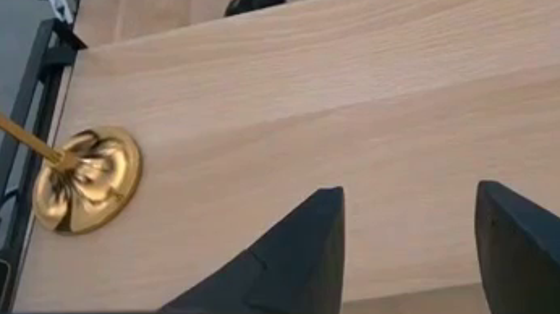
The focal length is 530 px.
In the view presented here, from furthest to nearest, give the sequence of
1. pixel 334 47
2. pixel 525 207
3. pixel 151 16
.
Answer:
pixel 151 16 > pixel 334 47 > pixel 525 207

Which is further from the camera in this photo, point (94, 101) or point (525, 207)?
point (94, 101)

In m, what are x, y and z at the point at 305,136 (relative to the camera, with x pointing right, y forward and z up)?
(0.015, 0.299, 0.012)

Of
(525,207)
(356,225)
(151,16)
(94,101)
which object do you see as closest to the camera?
(525,207)

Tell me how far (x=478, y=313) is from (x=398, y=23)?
21.0cm

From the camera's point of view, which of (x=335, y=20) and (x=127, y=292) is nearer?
(x=127, y=292)

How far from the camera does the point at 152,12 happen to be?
0.617 metres

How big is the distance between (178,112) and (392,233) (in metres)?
0.157

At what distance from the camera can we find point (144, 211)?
31.4 centimetres

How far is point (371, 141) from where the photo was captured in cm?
28.4

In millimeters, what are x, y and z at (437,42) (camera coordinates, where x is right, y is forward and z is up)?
(93, 296, 67)

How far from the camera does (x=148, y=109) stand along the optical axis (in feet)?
1.142

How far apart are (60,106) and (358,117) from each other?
0.213 metres

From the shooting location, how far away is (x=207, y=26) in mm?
363

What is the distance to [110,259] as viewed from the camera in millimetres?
307

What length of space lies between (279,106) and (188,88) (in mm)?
66

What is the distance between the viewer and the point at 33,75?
1.123 feet

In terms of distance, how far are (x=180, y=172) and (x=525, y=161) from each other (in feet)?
0.627

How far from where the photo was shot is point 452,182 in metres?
0.257

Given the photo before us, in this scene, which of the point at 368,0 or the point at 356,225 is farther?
the point at 368,0

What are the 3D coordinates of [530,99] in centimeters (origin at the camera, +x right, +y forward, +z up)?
(13.3, 26.1, 3.0)

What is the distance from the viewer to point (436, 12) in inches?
12.03

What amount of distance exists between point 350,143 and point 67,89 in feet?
0.705
